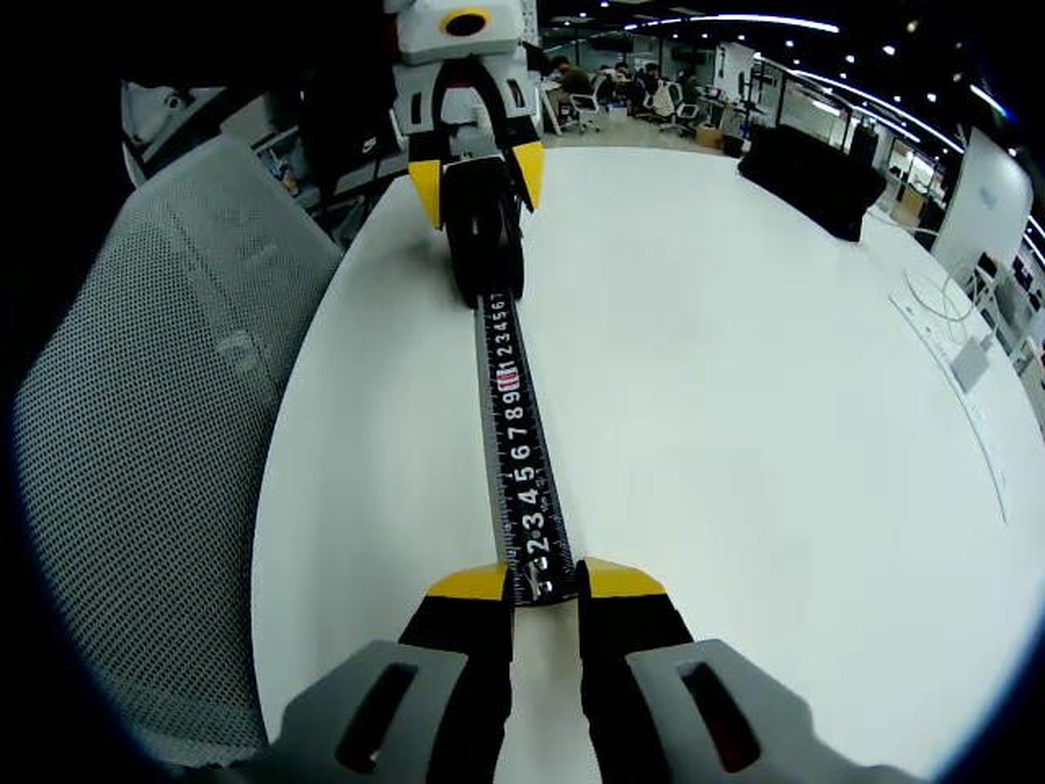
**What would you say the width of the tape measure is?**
2.6 centimetres

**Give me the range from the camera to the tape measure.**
12.8 centimetres

